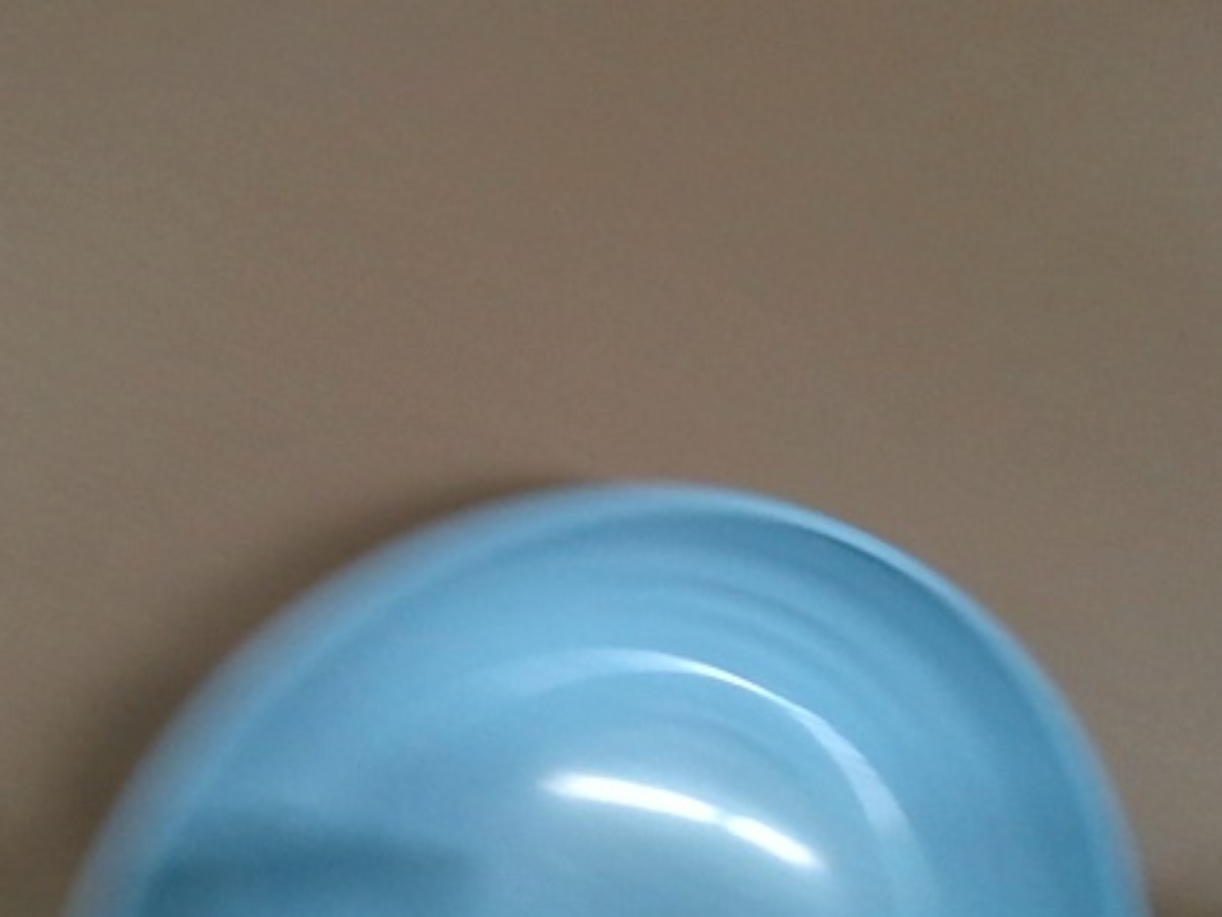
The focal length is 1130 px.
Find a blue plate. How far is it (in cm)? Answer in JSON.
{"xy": [442, 909], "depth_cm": 20.1}
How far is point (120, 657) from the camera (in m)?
0.191
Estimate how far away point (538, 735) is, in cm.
20.3
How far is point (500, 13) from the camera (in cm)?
20.7
